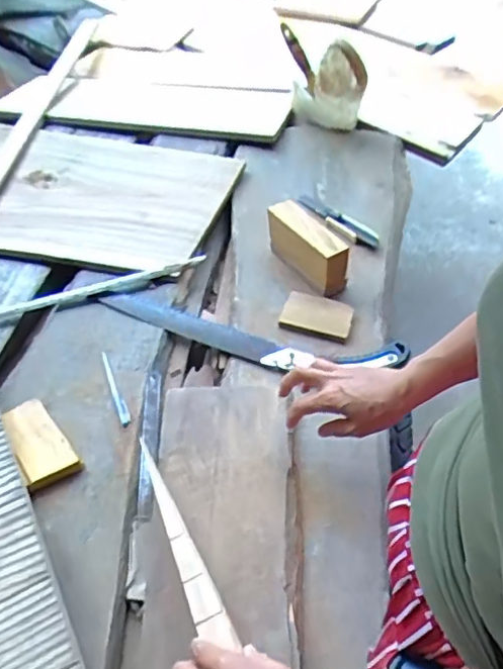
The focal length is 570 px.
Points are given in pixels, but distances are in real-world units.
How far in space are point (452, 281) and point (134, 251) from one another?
108.4 cm

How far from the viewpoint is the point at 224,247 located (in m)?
0.96

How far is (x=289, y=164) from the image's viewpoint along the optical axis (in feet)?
3.54

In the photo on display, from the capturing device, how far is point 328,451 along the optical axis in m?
0.69

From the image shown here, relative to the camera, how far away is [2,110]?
4.067ft

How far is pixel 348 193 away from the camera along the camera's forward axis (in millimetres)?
1015

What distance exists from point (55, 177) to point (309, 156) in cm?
48.4

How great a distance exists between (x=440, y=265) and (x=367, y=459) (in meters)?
1.18

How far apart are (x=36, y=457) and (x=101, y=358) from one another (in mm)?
168

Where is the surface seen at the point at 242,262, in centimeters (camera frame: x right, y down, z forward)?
(-1.5, -11.6, 91.0)

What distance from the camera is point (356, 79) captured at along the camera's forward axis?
1016mm

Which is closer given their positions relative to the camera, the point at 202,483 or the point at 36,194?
the point at 202,483

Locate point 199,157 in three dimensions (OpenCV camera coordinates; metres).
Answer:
(-0.095, -0.327, 1.047)

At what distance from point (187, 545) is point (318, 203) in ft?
2.09

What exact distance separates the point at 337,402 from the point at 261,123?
109.1 cm

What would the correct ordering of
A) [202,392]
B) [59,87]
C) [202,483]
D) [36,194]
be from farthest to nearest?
[59,87]
[36,194]
[202,392]
[202,483]

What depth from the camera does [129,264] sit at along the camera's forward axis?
2.960 feet

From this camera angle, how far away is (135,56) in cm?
141.9

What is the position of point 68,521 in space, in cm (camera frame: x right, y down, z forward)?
(-21.3, 21.9, 65.9)

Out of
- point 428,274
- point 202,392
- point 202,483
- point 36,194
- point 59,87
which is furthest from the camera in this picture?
point 428,274

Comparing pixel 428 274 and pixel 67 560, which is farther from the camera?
pixel 428 274

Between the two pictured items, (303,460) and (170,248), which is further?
(170,248)

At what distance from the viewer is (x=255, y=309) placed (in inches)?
33.09
